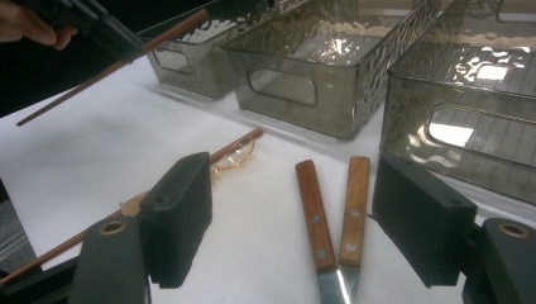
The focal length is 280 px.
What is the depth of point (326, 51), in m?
0.420
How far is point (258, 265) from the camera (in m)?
0.185
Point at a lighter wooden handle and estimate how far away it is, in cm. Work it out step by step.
Pixel: (352, 237)
Opposite edges: (345, 210), (365, 212)
Apparent size = sqrt((365 - 345)^2 + (212 - 210)^2) = 20 px
Physical size ≈ 1.3 cm
Distance = focal length * physical size / apparent size = 280 * 1.3 / 20 = 18.2 cm
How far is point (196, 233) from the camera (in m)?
0.083
